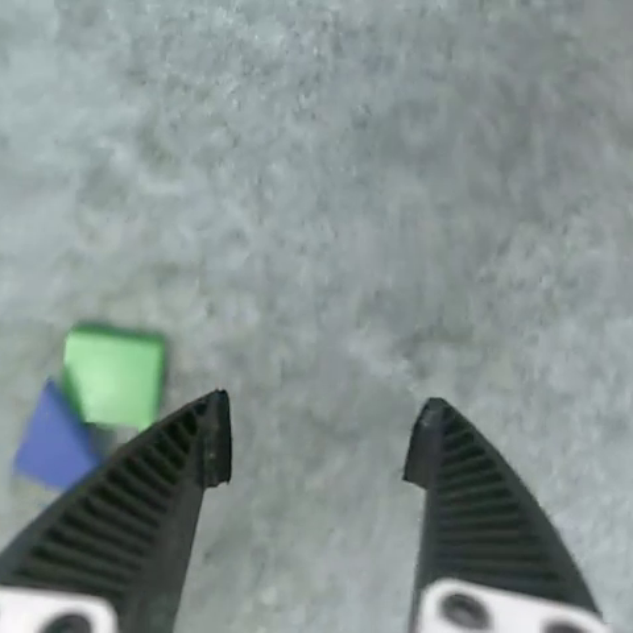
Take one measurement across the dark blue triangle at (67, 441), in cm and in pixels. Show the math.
Real span ≈ 3.0 cm
Endpoints: (27, 423), (99, 455)
Apparent span = sqrt((99 - 27)^2 + (455 - 423)^2) = 79 px
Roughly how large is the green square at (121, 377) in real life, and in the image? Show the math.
Real span ≈ 3.7 cm
Endpoints: (65, 372), (162, 381)
Apparent span = sqrt((162 - 65)^2 + (381 - 372)^2) = 97 px
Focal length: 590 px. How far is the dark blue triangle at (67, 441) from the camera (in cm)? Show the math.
Distance = focal length * real span / apparent span = 590 * 3.0 / 79 = 22.4 cm
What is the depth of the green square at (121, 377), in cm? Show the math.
Distance = focal length * real span / apparent span = 590 * 3.7 / 97 = 22.5 cm
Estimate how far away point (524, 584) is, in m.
0.080
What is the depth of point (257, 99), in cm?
21.4
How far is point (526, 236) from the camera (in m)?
0.235
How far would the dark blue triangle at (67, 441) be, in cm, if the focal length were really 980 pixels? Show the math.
Distance = focal length * real span / apparent span = 980 * 3.0 / 79 = 37.2 cm
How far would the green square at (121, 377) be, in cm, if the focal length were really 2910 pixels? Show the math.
Distance = focal length * real span / apparent span = 2910 * 3.7 / 97 = 111.0 cm
